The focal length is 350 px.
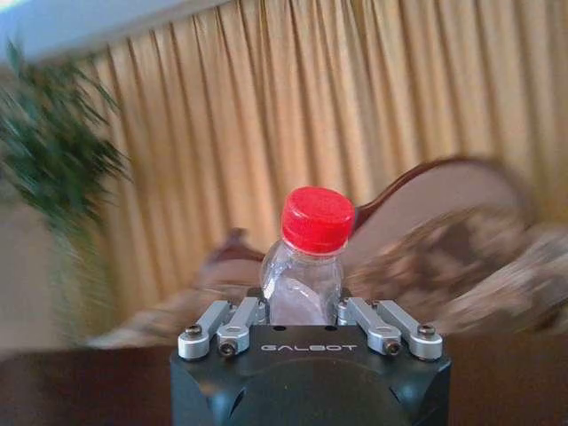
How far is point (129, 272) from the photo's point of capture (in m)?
2.714

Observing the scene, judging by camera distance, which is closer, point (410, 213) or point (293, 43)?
point (410, 213)

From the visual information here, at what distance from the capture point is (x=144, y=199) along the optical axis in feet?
8.560

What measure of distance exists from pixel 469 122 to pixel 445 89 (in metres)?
0.242

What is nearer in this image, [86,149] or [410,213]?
[410,213]

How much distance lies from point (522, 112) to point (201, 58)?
2.011m

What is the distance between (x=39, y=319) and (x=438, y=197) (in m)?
2.842

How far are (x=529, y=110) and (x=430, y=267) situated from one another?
1.251 metres

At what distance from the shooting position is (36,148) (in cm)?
186.1

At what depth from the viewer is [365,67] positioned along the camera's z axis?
2114mm

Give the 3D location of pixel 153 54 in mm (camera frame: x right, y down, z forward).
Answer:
(-909, -1151, 2464)

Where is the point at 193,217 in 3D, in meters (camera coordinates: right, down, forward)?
(-0.634, 0.018, 2.527)

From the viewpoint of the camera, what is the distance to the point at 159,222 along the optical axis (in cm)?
259.6

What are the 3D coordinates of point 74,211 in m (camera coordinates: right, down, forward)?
(-1.190, -0.021, 1.989)

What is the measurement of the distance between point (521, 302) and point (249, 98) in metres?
1.892

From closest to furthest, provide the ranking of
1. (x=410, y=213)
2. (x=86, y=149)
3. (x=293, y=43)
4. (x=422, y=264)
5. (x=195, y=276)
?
(x=422, y=264) < (x=410, y=213) < (x=86, y=149) < (x=293, y=43) < (x=195, y=276)

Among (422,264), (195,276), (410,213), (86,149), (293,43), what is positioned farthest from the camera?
(195,276)

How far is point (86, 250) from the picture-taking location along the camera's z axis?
6.706ft

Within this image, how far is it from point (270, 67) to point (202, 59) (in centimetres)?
48.9

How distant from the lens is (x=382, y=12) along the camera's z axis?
204.5 centimetres

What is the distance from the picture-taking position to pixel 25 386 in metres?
0.599

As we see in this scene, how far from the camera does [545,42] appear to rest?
6.091 feet
